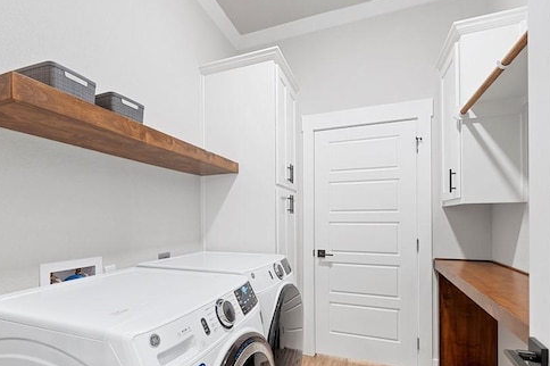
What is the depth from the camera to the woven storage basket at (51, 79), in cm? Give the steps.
Edge pixels: (15, 69), (94, 102)
Actual size parallel to the image plane ≈ 27.6 cm
Apparent size = √((94 − 15)² + (102 − 69)²) = 86 px
Focal length ≈ 300 px
Distance from the camera = focal length × actual size ÷ apparent size = 300 × 27.6 ÷ 86 = 96.3 cm
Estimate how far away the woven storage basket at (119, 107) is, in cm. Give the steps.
Edge pixels: (95, 95), (144, 116)
Actual size parallel to the image plane ≈ 21.0 cm
Apparent size = √((144 − 95)² + (116 − 95)²) = 53 px
Distance from the camera = focal length × actual size ÷ apparent size = 300 × 21.0 ÷ 53 = 118.9 cm
